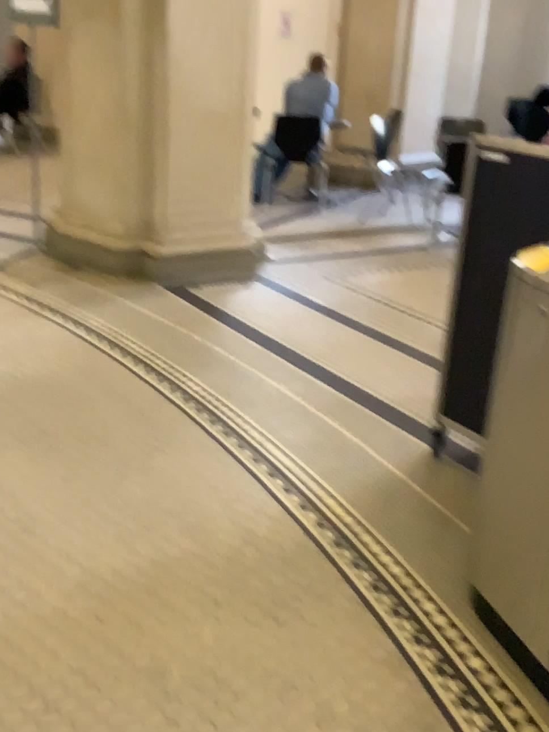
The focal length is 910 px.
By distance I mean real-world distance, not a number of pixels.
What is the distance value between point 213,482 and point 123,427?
0.56 m

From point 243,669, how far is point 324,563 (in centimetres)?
57

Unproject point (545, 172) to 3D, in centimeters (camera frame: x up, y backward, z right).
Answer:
(60, -284, 84)

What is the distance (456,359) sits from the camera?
3.31 meters

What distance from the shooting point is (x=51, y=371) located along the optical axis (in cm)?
408

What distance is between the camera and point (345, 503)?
312 centimetres

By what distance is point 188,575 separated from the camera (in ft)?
8.69

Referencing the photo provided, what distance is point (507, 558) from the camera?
2.36 metres

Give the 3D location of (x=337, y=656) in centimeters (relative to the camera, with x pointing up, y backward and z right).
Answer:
(-74, -234, 16)

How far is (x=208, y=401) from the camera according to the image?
3873 mm

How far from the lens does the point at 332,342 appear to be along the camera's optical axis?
183 inches

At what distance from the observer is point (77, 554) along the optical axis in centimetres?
271

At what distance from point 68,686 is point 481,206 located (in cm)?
197

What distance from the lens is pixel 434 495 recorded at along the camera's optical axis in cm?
321

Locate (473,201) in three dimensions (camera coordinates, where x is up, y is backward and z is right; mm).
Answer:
(560, -3106, 676)
